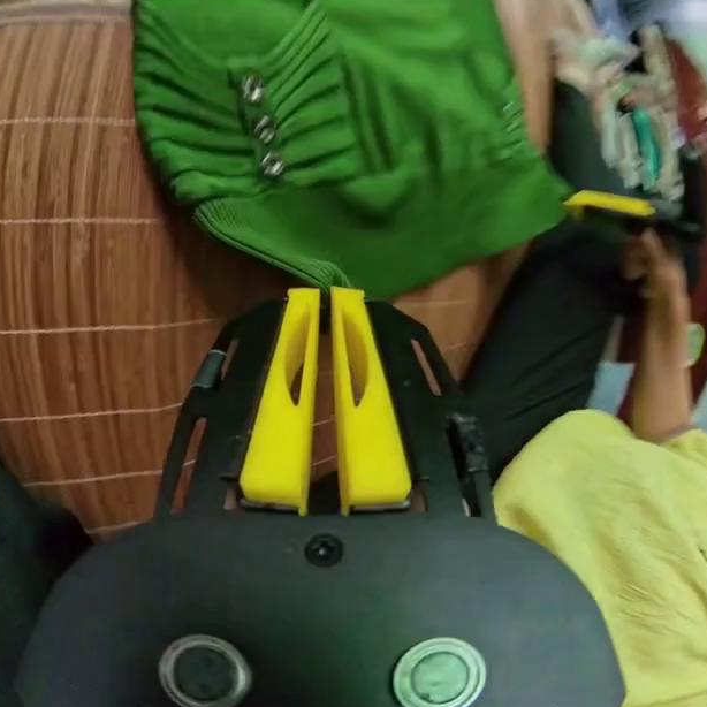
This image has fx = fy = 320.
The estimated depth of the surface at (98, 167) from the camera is 0.133 m.
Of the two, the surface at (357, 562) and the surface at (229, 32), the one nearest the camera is the surface at (357, 562).
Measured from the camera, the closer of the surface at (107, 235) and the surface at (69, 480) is the surface at (107, 235).
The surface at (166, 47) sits 0.115 m from the camera.
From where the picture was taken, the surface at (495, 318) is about 0.475 m away.
